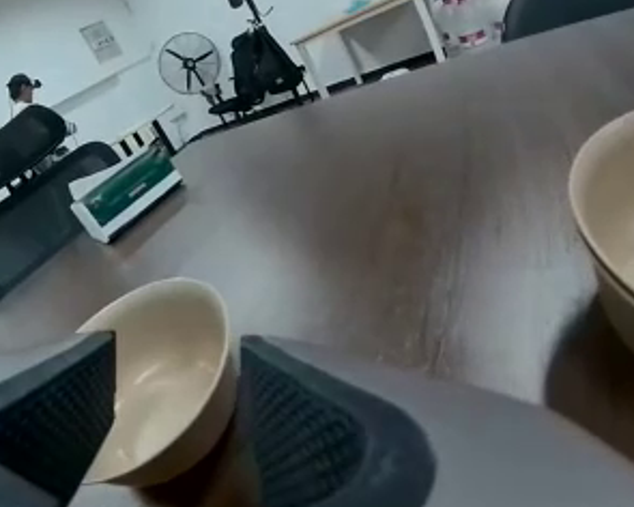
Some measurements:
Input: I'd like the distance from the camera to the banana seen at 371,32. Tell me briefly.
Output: This image doesn't seem to have a banana in it.
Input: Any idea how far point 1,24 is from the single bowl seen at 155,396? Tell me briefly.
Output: It comes to 160.1 inches.
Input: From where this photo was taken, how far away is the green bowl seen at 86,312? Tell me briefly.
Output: I don't see a green bowl.
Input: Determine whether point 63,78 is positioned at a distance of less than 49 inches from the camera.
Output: No.
